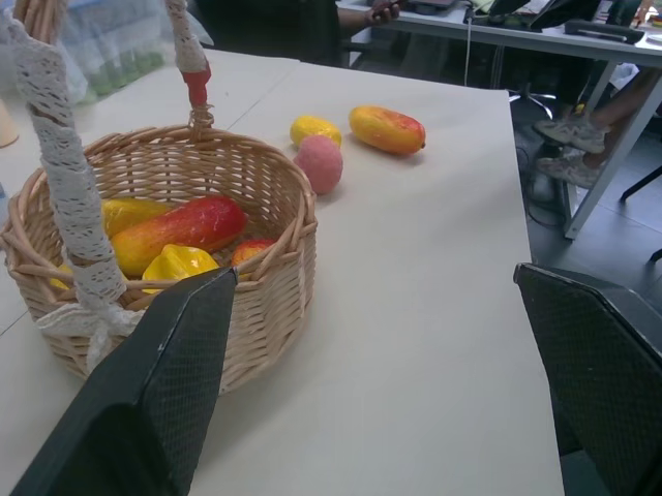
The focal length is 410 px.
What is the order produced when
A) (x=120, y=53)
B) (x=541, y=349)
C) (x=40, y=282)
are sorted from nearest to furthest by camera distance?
(x=541, y=349), (x=40, y=282), (x=120, y=53)

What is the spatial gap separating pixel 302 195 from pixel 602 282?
0.208 meters

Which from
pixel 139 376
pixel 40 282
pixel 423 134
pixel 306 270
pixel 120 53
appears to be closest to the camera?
pixel 139 376

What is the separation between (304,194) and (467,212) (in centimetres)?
25.6

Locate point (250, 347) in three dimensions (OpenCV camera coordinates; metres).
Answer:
(-0.047, 0.059, 0.243)

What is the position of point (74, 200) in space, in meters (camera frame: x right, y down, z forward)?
(-0.094, -0.018, 0.149)

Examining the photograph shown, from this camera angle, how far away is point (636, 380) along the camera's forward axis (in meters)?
0.063

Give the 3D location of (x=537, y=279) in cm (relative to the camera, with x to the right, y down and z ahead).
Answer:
(4.8, 0.7, 9.4)

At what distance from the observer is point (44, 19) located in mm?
130

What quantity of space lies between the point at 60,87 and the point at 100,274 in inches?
2.85

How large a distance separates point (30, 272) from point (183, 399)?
0.181 m

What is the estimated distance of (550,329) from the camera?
0.286 ft

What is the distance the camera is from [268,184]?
33.9cm

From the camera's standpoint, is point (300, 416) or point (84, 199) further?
point (300, 416)

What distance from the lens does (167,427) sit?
0.201 feet

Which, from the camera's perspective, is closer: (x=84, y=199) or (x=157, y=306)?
(x=157, y=306)

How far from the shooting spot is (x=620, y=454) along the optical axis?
0.066 meters

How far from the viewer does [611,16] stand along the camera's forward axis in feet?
4.059

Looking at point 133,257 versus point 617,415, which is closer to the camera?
point 617,415

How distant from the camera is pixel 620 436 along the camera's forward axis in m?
0.066

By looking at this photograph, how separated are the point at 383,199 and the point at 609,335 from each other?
0.410 m

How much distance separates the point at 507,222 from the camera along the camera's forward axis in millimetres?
445
